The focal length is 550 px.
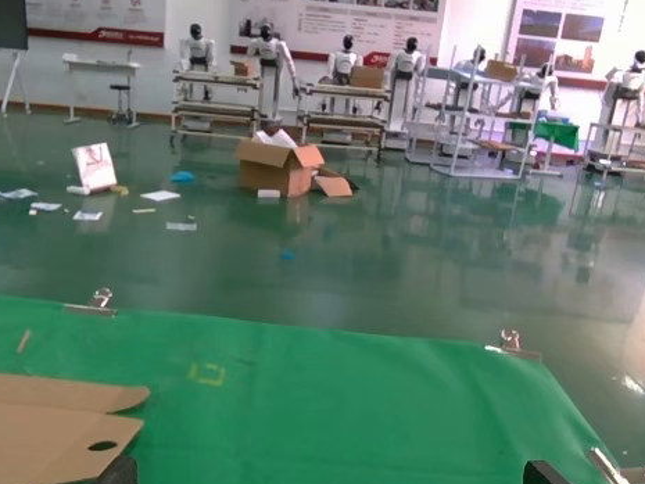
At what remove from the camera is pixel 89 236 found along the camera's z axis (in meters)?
3.239

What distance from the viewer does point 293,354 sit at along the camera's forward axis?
708mm

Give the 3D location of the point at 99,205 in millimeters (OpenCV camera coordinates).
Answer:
(-1603, -260, 3829)

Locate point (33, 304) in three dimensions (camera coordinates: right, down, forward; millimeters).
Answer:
(-412, 89, 755)

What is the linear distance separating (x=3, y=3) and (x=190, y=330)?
8117mm

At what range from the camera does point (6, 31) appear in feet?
23.105

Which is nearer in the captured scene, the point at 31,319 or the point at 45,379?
the point at 45,379

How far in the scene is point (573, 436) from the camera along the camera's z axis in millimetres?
602

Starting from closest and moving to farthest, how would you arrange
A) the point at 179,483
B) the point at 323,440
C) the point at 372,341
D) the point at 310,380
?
1. the point at 179,483
2. the point at 323,440
3. the point at 310,380
4. the point at 372,341

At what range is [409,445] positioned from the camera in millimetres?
558

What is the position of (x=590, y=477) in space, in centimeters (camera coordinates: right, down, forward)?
(26.2, 23.1, 54.0)

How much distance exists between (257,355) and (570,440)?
0.372 metres

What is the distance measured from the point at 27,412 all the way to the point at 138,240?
9.501ft

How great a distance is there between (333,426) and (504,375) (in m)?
0.266

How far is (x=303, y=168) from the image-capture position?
459.5 centimetres

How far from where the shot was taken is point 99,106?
24.900 feet

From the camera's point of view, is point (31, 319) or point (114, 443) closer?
point (114, 443)

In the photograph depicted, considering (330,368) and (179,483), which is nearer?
(179,483)

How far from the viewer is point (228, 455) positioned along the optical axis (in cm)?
51.2

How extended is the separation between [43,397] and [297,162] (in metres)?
4.007

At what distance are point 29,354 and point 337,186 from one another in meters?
4.393

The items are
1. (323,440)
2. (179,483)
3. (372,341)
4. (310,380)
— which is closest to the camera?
(179,483)

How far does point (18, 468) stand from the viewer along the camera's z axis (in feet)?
1.341
